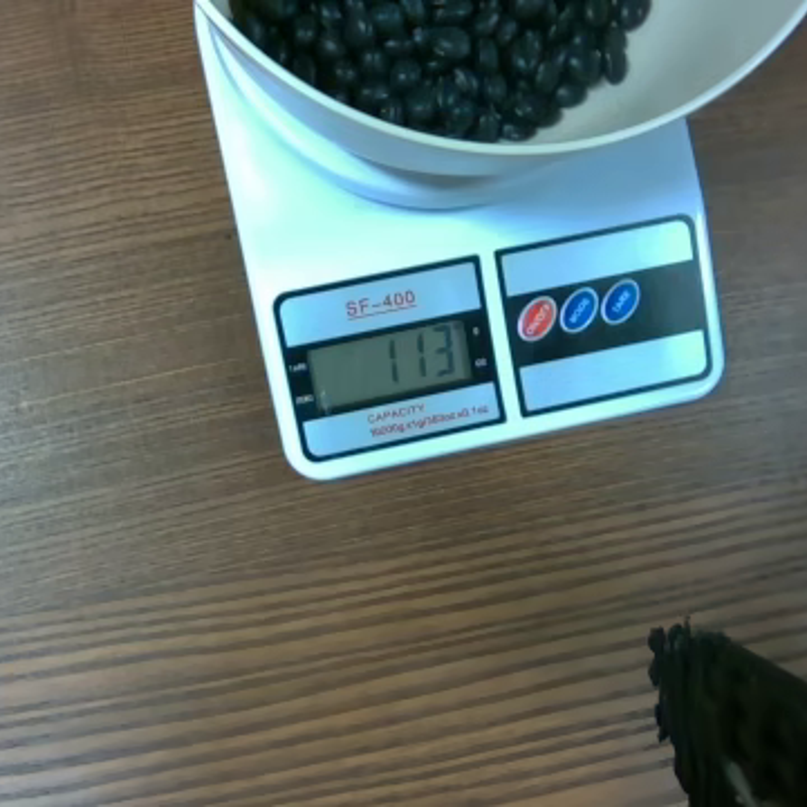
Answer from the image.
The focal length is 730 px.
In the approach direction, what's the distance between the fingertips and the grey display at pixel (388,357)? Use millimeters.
147 millimeters from the fingertips.
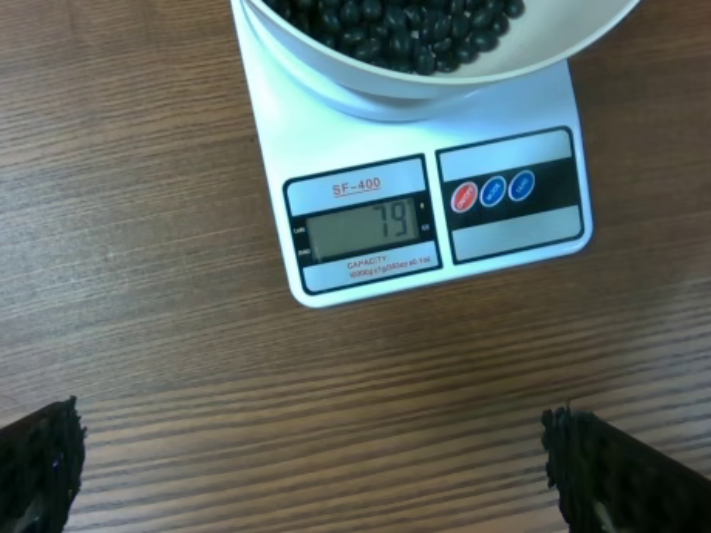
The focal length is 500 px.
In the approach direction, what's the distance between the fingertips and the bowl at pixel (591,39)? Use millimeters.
97 millimeters from the fingertips.
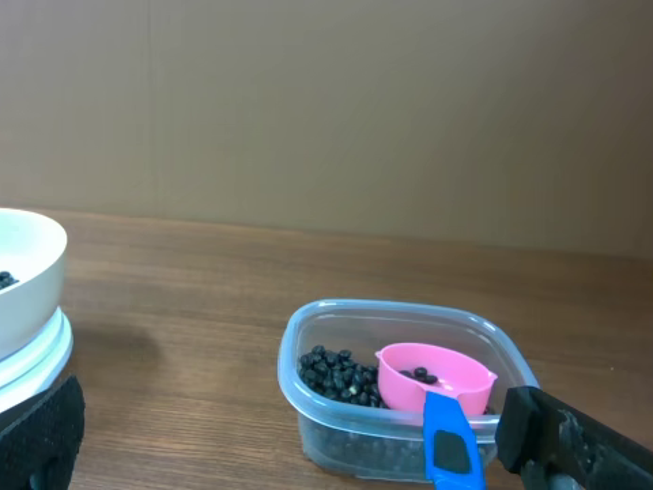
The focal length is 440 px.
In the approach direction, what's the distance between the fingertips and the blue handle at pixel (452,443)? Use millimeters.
76 millimeters from the fingertips.
